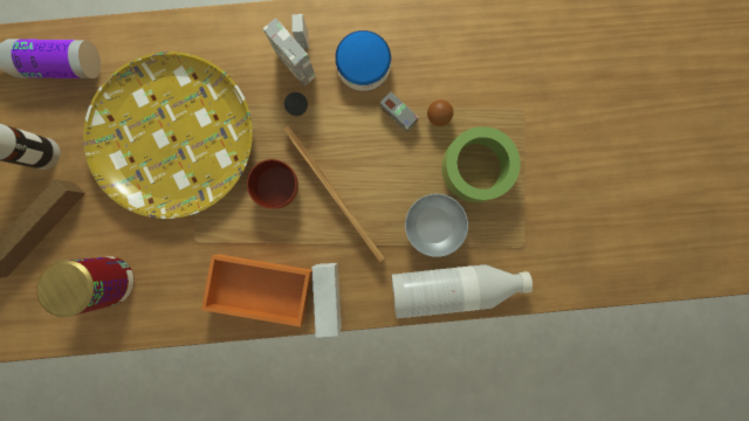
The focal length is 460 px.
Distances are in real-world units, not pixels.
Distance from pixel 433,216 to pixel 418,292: 125 millimetres
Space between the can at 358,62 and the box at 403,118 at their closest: 23 millimetres
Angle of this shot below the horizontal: 87 degrees
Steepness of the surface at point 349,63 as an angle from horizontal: 0 degrees
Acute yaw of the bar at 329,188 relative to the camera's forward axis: 37 degrees
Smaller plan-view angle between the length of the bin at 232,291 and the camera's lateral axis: 10 degrees
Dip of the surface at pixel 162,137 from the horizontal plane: 0 degrees
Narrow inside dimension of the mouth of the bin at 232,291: 69 millimetres
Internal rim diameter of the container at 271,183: 68 millimetres
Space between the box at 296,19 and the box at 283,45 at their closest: 9 millimetres
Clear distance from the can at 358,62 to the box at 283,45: 34 millimetres
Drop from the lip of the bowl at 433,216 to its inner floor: 27 millimetres
